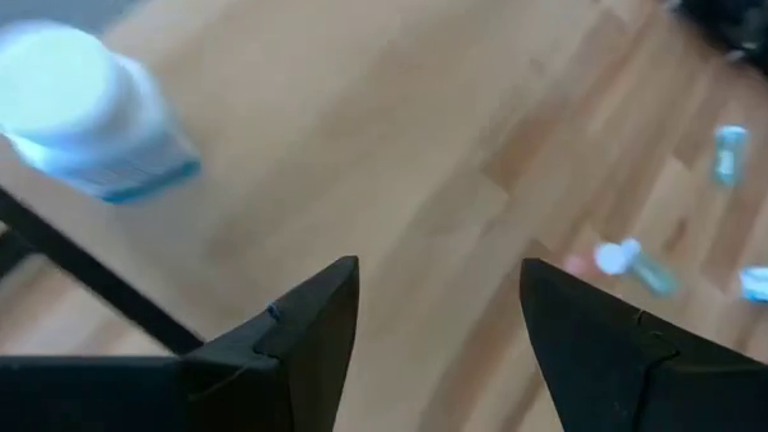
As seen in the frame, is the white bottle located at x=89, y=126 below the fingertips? no
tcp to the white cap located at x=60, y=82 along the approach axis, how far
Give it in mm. 41
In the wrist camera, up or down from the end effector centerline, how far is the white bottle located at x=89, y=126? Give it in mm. up: 34
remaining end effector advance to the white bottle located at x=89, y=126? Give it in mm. 38
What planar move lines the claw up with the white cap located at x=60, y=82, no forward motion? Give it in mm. left: 124 / up: 48
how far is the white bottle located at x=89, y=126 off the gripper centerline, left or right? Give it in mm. left: 116
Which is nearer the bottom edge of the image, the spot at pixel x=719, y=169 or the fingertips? the fingertips
